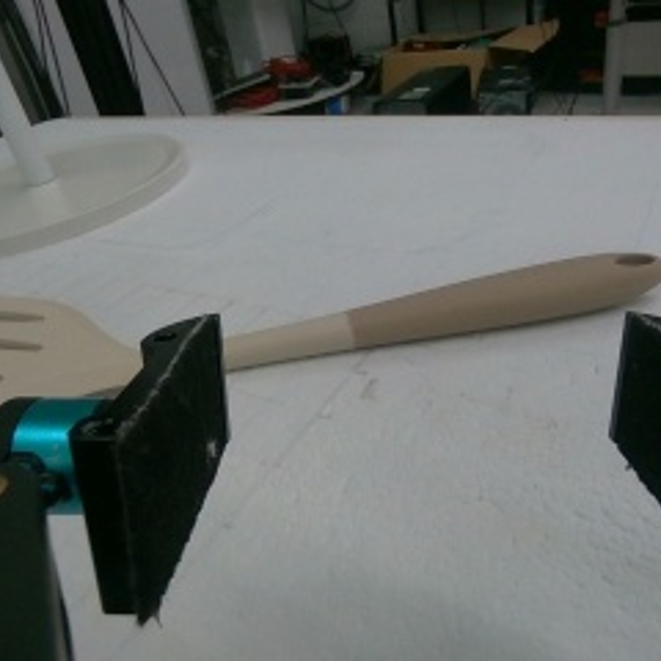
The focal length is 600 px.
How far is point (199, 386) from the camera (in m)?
0.091
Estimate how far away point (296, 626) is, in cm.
13.8
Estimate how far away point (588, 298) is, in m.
0.211
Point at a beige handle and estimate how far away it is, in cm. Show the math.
Location: (565, 287)
Edge pixels: (440, 287), (449, 333)
Size in the image = sqrt((449 - 440)^2 + (333 - 287)^2) = 47 px
True size ≈ 1.7 cm
Distance from the camera = focal length * true size / size in the image = 600 * 1.7 / 47 = 21.7 cm
